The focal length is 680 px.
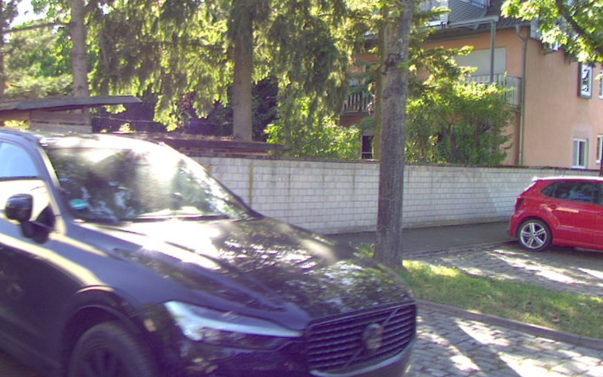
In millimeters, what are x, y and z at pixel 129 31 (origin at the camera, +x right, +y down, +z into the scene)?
(-3385, -2974, 13049)

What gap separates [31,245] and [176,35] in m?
10.4

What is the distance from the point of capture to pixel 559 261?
12.3 meters

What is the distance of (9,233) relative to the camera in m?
3.86

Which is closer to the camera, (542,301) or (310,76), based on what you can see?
(542,301)

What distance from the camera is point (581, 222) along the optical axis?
13637 millimetres

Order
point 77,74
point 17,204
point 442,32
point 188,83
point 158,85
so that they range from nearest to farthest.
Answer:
point 17,204
point 77,74
point 158,85
point 188,83
point 442,32

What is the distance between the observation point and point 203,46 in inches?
552

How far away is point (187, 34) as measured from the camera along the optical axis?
13.9 m

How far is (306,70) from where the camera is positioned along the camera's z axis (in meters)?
12.5

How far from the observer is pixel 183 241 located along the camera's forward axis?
344 cm

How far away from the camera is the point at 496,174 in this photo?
18.9 meters

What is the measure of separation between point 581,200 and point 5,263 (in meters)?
11.9

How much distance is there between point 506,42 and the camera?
1099 inches

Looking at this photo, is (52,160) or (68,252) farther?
(52,160)

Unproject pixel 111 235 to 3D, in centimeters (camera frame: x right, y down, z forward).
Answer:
(-100, 24, 350)

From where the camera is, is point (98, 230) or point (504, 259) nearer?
point (98, 230)

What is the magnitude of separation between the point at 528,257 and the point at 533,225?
2.08m

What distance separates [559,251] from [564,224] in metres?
0.48

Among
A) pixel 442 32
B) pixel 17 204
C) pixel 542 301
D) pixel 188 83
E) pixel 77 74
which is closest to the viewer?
pixel 17 204

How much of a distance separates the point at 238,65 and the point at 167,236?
33.7ft

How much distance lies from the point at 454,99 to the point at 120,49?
9455 millimetres

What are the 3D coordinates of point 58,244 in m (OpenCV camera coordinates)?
(-1.32, 0.30, 3.56)
